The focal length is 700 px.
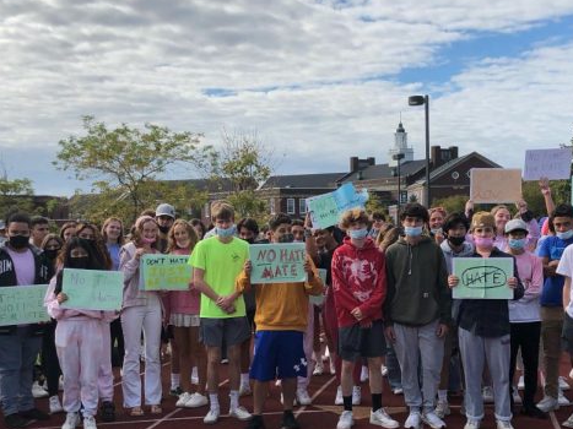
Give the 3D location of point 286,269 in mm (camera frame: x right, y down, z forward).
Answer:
(5, 513, 6667)

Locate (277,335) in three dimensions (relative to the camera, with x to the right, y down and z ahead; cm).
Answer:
(-7, 114, 669)

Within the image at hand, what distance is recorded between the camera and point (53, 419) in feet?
25.2

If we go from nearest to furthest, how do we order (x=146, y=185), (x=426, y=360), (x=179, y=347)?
(x=426, y=360)
(x=179, y=347)
(x=146, y=185)

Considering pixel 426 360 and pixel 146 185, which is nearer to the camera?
pixel 426 360

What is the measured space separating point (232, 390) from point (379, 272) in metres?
1.99

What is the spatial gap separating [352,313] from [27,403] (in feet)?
12.0

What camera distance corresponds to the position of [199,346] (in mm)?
7970

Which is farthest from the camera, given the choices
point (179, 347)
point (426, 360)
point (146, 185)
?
point (146, 185)

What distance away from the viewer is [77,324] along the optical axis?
694 centimetres

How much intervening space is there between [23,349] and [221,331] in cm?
218

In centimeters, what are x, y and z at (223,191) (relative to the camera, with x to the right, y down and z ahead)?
(-316, -116, 3619)

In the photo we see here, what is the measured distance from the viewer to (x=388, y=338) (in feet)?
22.4

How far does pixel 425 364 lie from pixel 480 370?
20.0 inches

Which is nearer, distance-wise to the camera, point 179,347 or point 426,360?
point 426,360

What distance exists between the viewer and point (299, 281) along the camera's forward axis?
6681 millimetres

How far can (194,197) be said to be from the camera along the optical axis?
3416 centimetres

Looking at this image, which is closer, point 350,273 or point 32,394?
point 350,273

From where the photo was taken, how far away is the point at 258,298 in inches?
271

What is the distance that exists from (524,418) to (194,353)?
358cm

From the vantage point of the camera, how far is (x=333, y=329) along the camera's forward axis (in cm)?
825

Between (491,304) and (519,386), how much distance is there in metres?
2.23

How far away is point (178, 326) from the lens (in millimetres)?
7934
